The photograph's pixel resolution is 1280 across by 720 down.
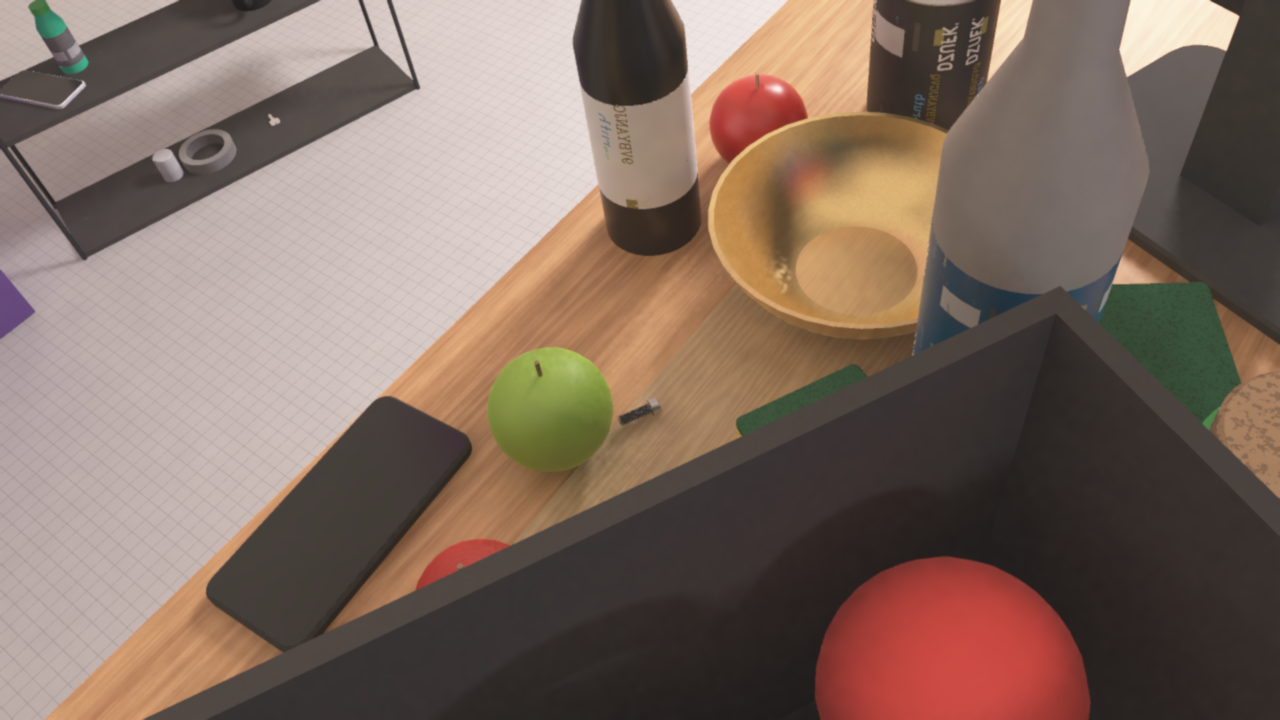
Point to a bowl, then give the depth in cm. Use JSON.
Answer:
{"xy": [832, 221], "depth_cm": 66.2}

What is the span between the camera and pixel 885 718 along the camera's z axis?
30.9 centimetres

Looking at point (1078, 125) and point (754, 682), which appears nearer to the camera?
point (1078, 125)

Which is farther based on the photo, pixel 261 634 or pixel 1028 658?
pixel 261 634

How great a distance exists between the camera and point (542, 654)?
0.338 meters

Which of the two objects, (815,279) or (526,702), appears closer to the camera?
(526,702)

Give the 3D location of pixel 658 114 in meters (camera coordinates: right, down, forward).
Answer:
(0.010, -0.131, 0.585)

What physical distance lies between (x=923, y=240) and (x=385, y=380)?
4.151 feet

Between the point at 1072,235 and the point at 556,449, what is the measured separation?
0.853 feet

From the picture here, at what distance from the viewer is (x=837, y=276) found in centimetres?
63.5

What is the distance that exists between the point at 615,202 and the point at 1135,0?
0.417 metres

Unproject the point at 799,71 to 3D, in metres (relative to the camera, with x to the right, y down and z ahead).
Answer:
(0.111, -0.201, 0.761)

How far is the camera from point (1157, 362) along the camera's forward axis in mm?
551

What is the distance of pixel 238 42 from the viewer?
7.874 feet

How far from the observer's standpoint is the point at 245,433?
1729 millimetres

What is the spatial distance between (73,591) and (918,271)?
142.1 centimetres

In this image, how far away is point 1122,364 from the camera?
31.7 cm

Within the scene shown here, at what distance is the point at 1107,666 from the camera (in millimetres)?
394
